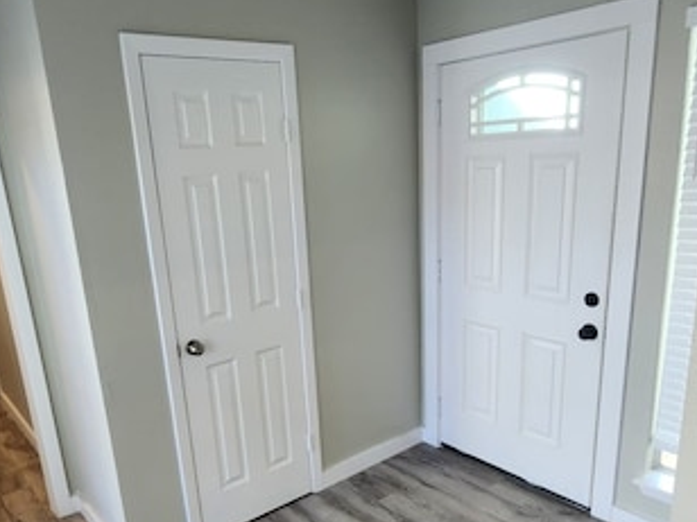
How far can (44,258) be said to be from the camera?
241 cm

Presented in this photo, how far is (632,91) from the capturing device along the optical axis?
7.40 feet

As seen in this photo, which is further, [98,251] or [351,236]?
[351,236]

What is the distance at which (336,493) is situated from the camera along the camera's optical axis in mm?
2853

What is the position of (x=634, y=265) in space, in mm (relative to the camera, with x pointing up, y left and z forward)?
(-33, -1080, 2315)

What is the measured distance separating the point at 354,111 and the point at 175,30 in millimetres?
863

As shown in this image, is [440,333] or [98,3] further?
[440,333]

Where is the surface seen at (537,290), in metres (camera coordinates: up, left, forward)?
(-0.15, -0.82, 2.65)

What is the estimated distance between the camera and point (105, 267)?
2.13 meters

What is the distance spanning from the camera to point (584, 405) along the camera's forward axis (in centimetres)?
255

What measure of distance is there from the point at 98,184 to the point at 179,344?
67 cm

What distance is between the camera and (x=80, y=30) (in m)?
2.03

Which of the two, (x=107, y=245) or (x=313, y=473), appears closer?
(x=107, y=245)

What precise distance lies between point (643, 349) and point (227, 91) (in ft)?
6.19

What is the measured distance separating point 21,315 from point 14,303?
6 cm

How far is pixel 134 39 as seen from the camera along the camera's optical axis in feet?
6.98

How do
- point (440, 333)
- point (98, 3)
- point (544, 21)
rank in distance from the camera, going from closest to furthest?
point (98, 3), point (544, 21), point (440, 333)

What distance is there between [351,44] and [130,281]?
142 centimetres

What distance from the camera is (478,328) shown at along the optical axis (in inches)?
116

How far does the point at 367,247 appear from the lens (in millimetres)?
2936

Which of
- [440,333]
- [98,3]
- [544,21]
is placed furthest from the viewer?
[440,333]

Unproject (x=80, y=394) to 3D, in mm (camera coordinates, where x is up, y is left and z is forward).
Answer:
(-560, 1107, 2399)

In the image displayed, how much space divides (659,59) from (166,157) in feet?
5.77
